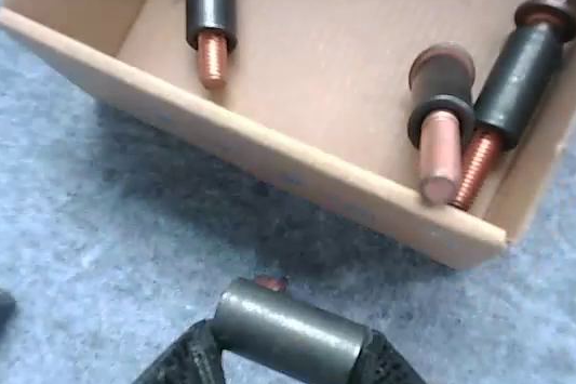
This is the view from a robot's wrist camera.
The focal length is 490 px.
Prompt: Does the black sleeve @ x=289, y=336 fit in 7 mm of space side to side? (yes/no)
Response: no

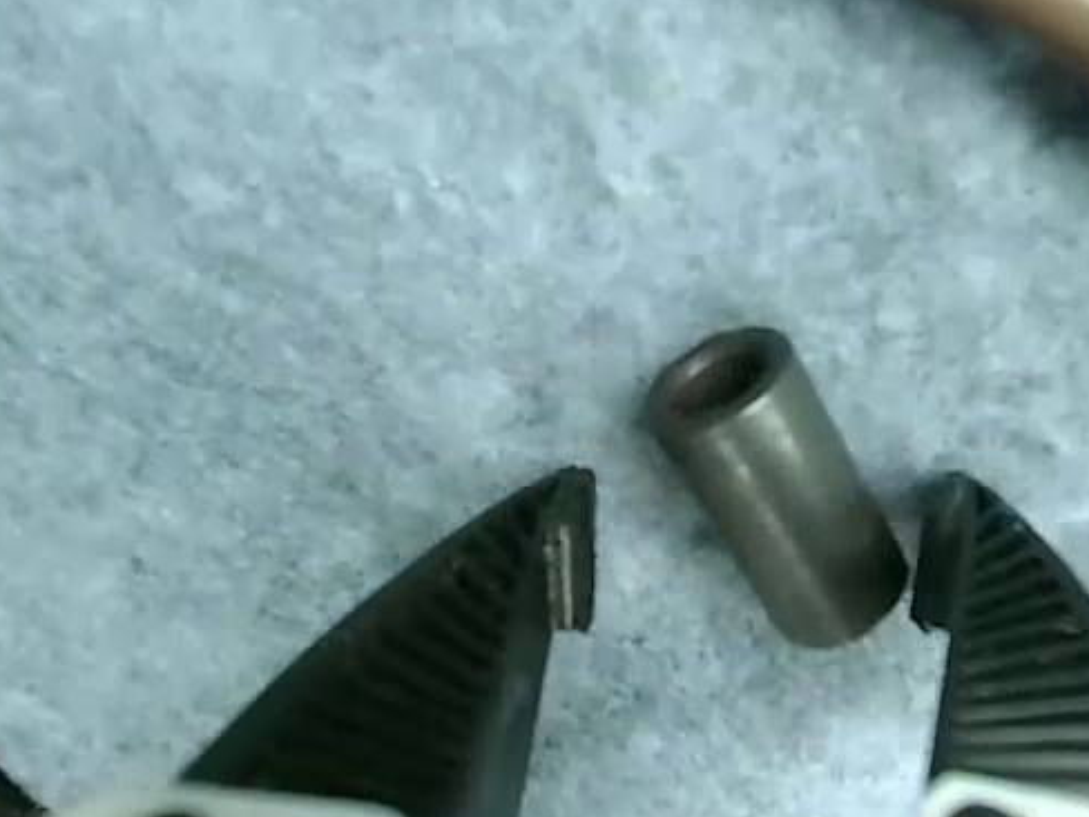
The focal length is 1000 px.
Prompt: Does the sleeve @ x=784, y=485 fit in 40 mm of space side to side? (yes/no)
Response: yes

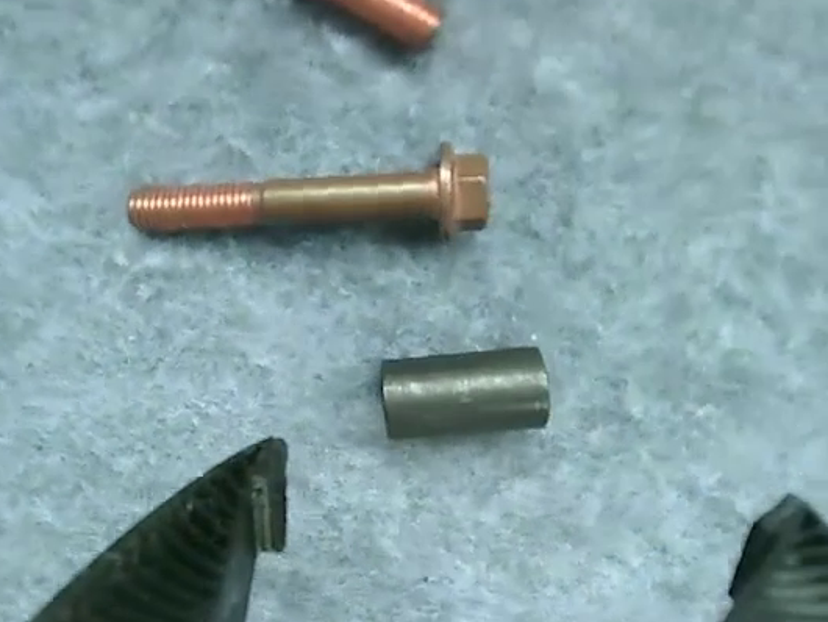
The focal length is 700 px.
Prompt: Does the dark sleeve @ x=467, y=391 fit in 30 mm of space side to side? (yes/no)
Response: yes

